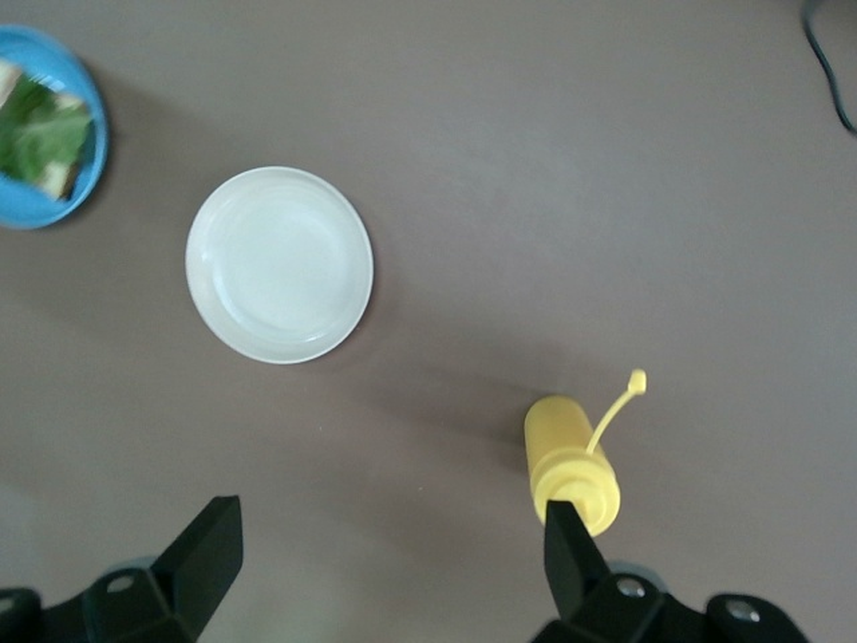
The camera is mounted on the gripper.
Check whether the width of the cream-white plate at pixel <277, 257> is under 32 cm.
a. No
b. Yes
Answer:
b. Yes
